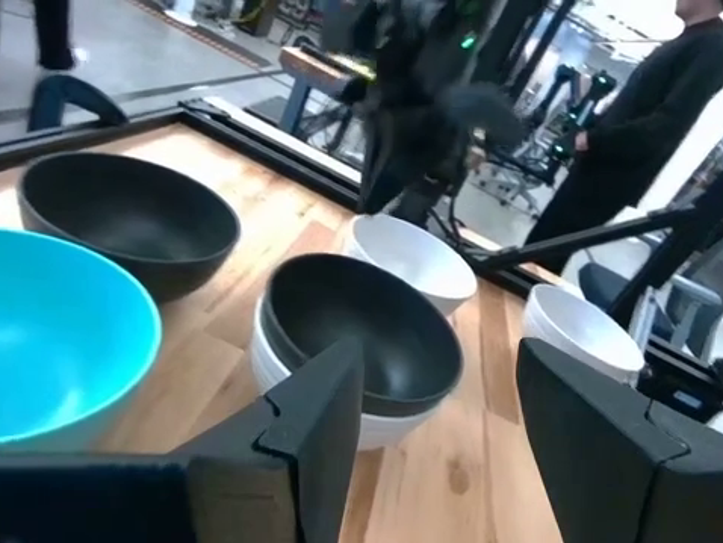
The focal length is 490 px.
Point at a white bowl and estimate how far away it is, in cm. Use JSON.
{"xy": [386, 242], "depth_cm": 57.8}
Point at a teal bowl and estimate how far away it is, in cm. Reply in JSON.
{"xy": [40, 324], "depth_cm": 30.0}
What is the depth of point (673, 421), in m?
0.067
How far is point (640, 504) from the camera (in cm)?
6.1
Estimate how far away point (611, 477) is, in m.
0.067
